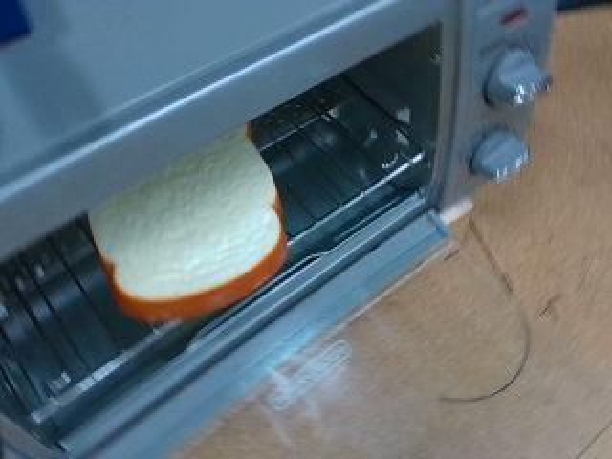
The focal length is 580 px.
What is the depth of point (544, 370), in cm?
42.8
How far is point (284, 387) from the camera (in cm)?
36.0
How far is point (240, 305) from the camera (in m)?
0.357
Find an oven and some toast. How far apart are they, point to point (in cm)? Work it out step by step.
Oven: pixel (153, 77), depth ~ 24.4 cm
Toast: pixel (192, 234), depth ~ 30.9 cm
Offset in the image plane ~ 6.6 cm
Depth offset = 30.9 - 24.4 = 6.5 cm
Total distance = sqrt(offset in the image plane**2 + depth offset**2) = sqrt(6.6**2 + 6.5**2) = 9.3 cm
